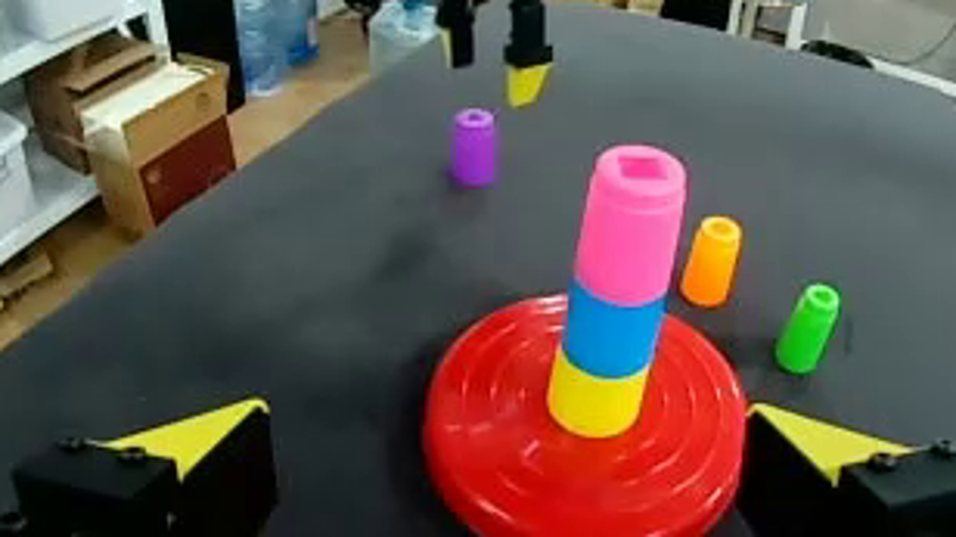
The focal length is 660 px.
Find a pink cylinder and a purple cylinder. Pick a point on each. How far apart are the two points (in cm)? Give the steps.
Pink cylinder: at (631, 225), depth ≈ 24.6 cm
Purple cylinder: at (473, 135), depth ≈ 51.2 cm
Offset in the image plane ≈ 10.2 cm
Depth offset = 51.2 − 24.6 = 26.6 cm
Distance = √(offset in the image plane² + depth offset²) = √(10.2² + 26.6²) = 28.5 cm
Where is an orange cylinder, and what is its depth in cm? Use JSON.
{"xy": [715, 249], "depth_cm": 40.5}
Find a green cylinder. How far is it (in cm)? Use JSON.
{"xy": [811, 321], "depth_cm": 35.1}
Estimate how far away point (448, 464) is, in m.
0.29
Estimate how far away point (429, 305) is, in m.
0.41
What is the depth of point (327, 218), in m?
0.48
